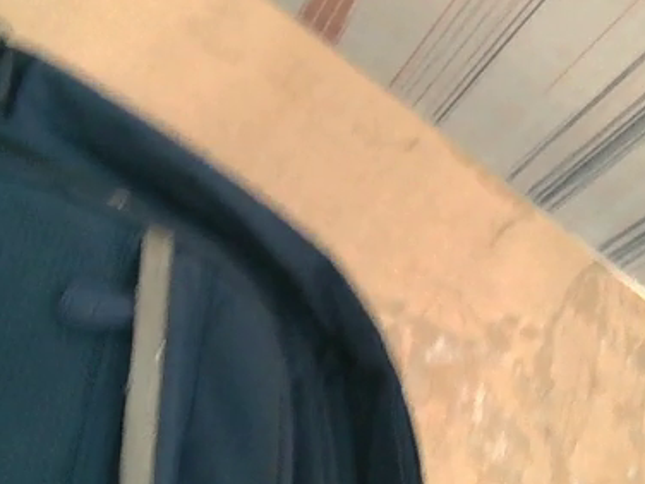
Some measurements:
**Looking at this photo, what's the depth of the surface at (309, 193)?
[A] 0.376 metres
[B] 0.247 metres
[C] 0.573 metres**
A

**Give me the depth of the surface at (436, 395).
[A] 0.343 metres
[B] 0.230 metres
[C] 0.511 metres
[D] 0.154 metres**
A

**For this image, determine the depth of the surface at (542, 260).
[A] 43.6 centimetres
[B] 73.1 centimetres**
A

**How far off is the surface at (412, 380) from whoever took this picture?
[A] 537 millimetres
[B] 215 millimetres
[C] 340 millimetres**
C

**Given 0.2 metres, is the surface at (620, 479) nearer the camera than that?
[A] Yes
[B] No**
B

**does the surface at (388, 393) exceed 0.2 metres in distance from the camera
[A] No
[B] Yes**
B

